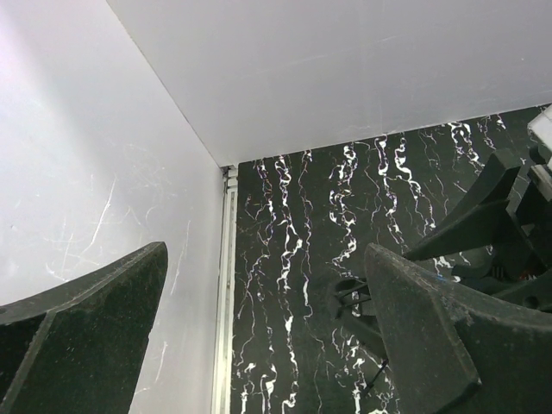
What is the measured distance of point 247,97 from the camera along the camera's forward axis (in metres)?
0.690

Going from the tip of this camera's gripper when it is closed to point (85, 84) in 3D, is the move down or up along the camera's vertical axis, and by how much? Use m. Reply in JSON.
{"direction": "up", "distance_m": 0.184}

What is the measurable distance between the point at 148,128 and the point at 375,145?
1.602ft

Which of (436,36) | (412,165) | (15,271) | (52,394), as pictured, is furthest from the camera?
(412,165)

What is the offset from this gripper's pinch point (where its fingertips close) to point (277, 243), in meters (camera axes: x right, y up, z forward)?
(0.018, -0.053, 0.564)

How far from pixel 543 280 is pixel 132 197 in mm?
483

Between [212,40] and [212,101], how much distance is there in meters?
0.132

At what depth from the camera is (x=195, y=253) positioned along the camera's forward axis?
0.669 meters

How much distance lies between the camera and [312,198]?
745 millimetres

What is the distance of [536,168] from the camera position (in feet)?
0.766

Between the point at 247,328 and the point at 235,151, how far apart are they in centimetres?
41.3

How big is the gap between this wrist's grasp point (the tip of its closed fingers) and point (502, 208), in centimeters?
21.4

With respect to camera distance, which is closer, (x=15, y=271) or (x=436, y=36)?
(x=15, y=271)

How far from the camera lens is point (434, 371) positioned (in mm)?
87

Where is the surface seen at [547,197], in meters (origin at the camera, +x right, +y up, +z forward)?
(0.184, 0.008, 0.221)

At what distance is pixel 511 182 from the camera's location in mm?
240

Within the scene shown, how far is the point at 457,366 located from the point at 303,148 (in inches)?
30.23

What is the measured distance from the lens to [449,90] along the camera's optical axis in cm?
68.3

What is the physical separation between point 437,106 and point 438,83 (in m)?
0.061

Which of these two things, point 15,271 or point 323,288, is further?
point 323,288

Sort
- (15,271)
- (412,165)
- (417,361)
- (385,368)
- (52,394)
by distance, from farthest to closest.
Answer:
(412,165), (385,368), (15,271), (417,361), (52,394)

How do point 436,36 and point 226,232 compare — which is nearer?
point 436,36

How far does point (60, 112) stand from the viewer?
39.6cm

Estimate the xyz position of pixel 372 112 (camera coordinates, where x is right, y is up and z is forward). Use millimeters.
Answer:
(222, 210, 729)

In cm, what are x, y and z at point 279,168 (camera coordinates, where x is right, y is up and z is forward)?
(2.3, 9.9, 81.4)

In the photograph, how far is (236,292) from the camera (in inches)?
26.90

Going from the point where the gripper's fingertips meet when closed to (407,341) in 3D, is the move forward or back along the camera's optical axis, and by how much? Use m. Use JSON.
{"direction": "back", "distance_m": 0.046}
